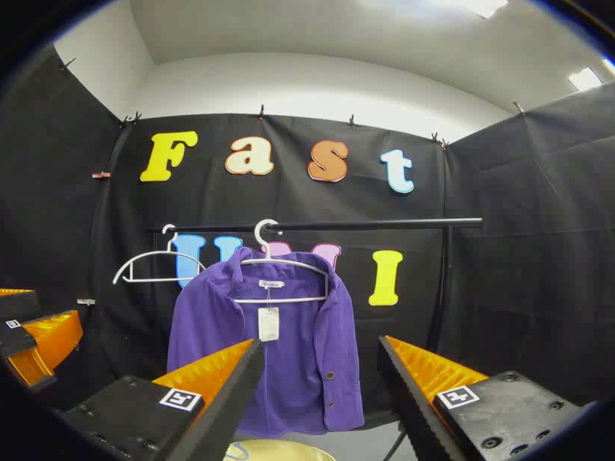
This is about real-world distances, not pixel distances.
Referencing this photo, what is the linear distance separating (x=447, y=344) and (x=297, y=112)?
1.614 meters

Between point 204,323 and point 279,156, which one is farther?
point 279,156

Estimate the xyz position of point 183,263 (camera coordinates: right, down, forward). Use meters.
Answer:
(-0.546, 0.164, 0.956)

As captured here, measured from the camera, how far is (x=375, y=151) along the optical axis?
114.5 centimetres

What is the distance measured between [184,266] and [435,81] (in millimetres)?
2471

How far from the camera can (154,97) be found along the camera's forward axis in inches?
46.35

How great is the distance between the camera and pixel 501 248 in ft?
2.717

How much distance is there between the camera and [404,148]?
1.182 m

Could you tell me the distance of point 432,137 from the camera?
1.252 m

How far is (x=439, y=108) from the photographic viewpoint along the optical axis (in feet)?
4.938

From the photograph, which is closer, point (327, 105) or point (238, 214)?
point (238, 214)

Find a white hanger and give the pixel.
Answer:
(268,259)

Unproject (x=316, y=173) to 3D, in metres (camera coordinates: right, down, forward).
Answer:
(0.040, -0.298, 1.077)

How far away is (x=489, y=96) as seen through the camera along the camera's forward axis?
1.518 m

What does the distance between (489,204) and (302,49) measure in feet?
6.078

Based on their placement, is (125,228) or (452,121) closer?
(125,228)

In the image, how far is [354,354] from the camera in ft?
1.707

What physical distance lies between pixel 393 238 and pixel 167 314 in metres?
1.184

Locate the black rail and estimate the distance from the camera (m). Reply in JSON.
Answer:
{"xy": [324, 225], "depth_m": 0.443}
